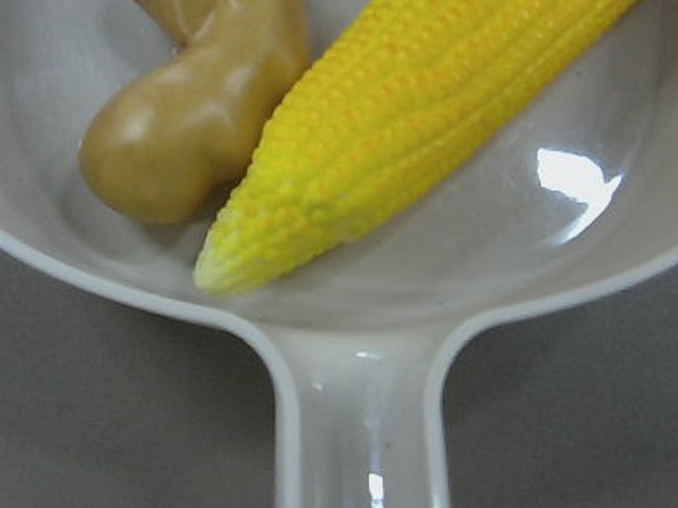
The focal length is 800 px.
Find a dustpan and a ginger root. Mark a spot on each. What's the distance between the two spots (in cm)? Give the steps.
Dustpan: at (364, 507), depth ≈ 14.7 cm
Ginger root: at (203, 59), depth ≈ 19.4 cm
Difference in the image plane ≈ 9.9 cm
Depth difference = 19.4 - 14.7 = 4.7 cm
Distance = √(difference in the image plane² + depth difference²) = √(9.9² + 4.7²) = 11.0 cm
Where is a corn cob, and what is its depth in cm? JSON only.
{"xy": [490, 42], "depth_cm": 19.3}
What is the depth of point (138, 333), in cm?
21.4
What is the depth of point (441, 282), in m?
0.21
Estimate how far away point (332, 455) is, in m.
0.15
